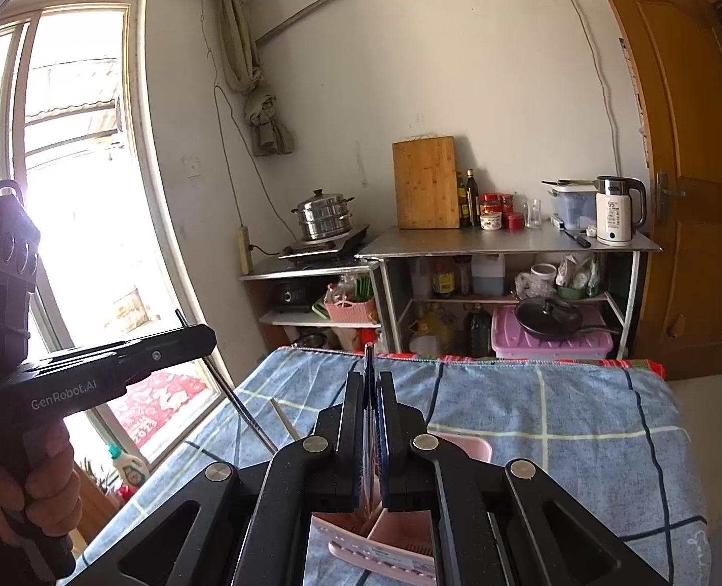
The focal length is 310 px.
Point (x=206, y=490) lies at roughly 56 millimetres from the camera.
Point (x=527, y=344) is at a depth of 1114 millimetres.
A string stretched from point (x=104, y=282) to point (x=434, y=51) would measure 3905 millimetres.
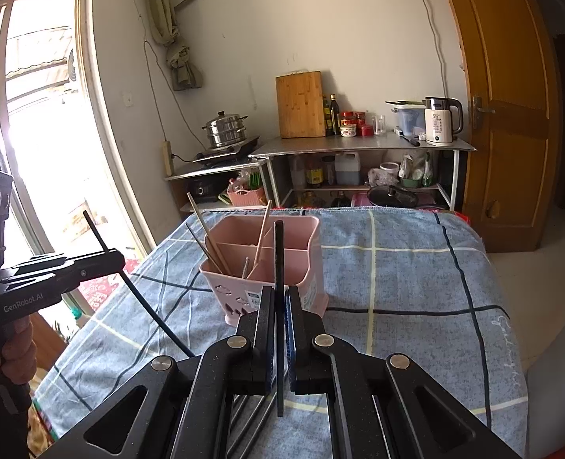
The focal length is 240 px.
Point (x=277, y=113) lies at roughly 1550 millimetres from the camera.
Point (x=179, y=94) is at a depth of 1500 millimetres.
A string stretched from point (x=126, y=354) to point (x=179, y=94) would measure 1788 millimetres.
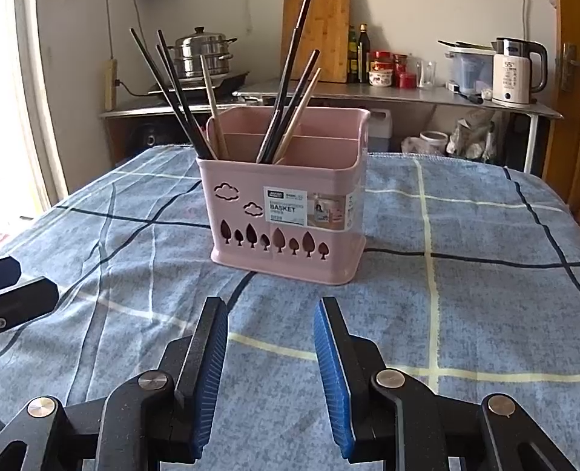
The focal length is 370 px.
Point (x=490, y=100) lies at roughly 1156 millimetres from the camera.
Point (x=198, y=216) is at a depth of 461 millimetres.
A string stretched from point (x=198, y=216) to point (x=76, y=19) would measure 1352 millimetres.
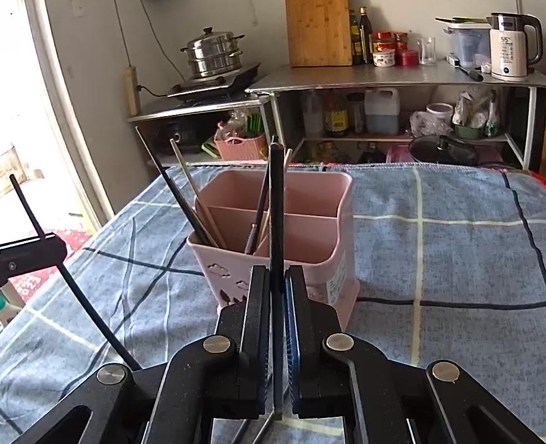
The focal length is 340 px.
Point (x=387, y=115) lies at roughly 1426 millimetres from the camera.
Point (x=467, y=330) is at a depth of 289 millimetres.
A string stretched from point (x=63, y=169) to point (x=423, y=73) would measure 1642 millimetres.
